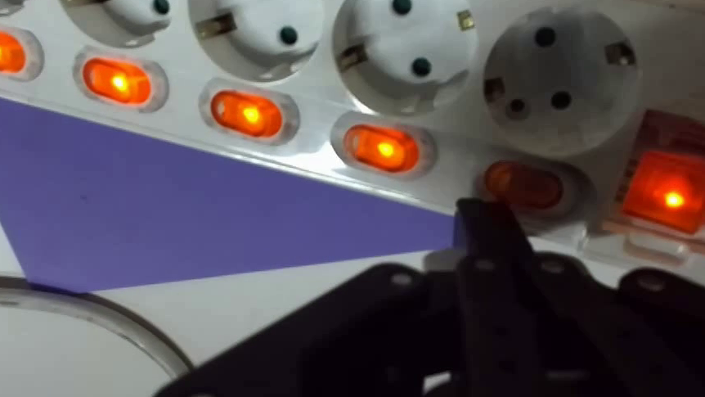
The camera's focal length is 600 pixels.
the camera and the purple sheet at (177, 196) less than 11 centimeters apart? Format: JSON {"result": false}
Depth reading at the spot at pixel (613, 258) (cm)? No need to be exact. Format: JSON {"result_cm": 17}
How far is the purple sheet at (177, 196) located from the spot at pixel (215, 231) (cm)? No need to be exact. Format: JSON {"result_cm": 2}
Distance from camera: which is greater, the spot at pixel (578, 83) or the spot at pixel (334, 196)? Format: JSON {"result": "spot at pixel (334, 196)"}
